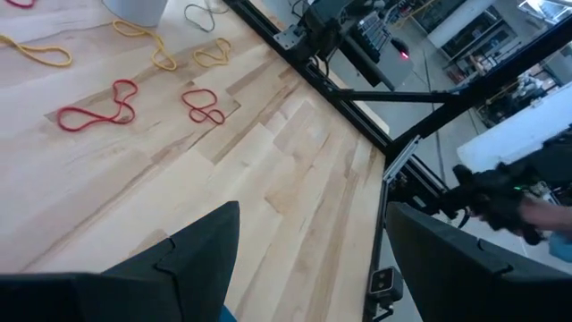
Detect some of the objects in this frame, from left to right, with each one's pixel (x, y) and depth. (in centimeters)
1. yellow rubber band: [27, 50], 34.8 cm
2. red rubber band: [98, 118], 35.6 cm
3. yellow rubber band: [140, 31], 48.5 cm
4. yellow rubber band: [222, 60], 58.2 cm

